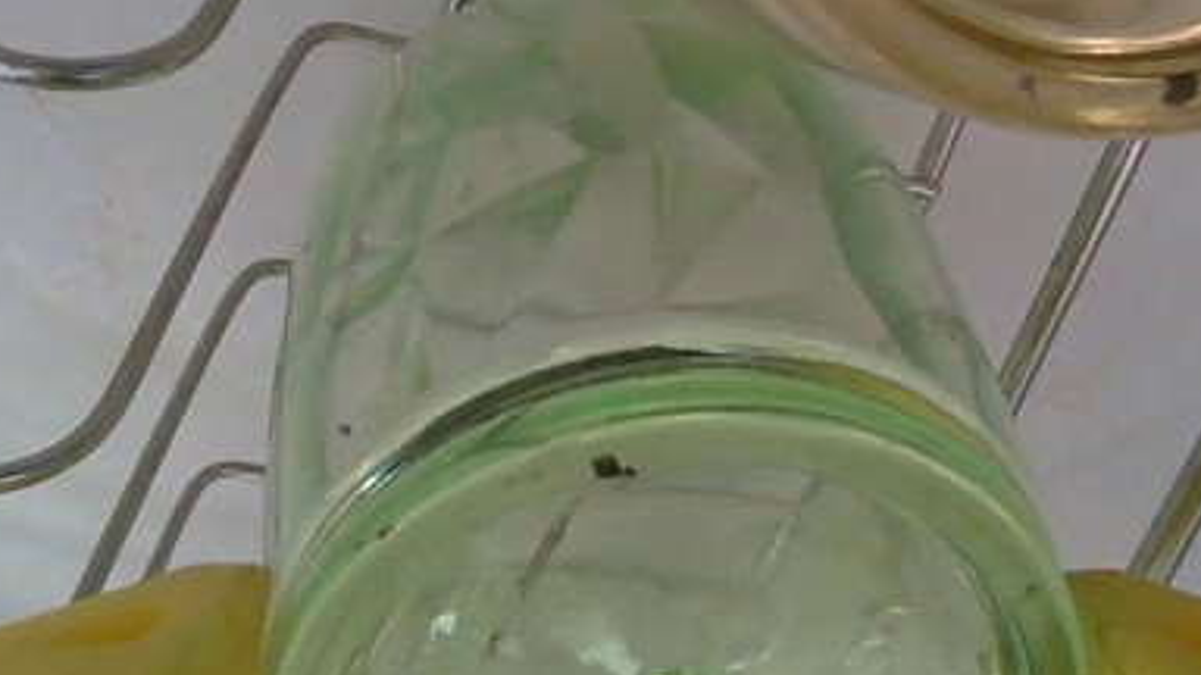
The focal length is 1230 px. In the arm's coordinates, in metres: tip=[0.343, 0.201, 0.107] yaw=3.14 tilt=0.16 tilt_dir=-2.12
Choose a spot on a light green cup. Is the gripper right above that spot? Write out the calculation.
Light green cup: pixel (667, 660)
Going straight down, the gripper lands at: (662, 629)
Gap right in the image ≈ -0.001 m
Gap up in the image ≈ 0.007 m (as if seen from straight overhead; perspective puts the point's pixel below the landing spot)
Image right, in the arm's axes = (cos(yaw), sin(yaw)) = (cos(3.14), sin(3.14)) = (-1.000, 0.002)
Image up, in the arm's axes = (-sin(yaw), cos(yaw)) = (-0.002, -1.000)
Move = gap right × image right + gap up × image up = -0.001 × (-1.000, 0.002) + 0.007 × (-0.002, -1.000) = (0.001, -0.007) m
Target = tip + move = (0.343, 0.201) + (0.001, -0.007) = (0.344, 0.194) m
Distance to move = √(0.001² + (-0.007)²) = 0.007 m
Lined up (within 0.02 m)? 0.007 < 0.02, so yes
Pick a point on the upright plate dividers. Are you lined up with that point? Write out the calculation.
Upright plate dividers: pixel (26, 67)
Going straight down, the gripper lands at: (662, 629)
Gap right in the image ≈ -0.078 m
Gap up in the image ≈ 0.025 m
Image right, in the arm's axes = (cos(yaw), sin(yaw)) = (cos(3.14), sin(3.14)) = (-1.000, 0.002)
Image up, in the arm's axes = (-sin(yaw), cos(yaw)) = (-0.002, -1.000)
Move = gap right × image right + gap up × image up = -0.078 × (-1.000, 0.002) + 0.025 × (-0.002, -1.000) = (0.078, -0.025) m
Target = tip + move = (0.343, 0.201) + (0.078, -0.025) = (0.421, 0.176) m
Distance to move = √(0.078² + (-0.025)²) = 0.082 m
Lined up (within 0.02 m)? 0.082 ≥ 0.02, so no
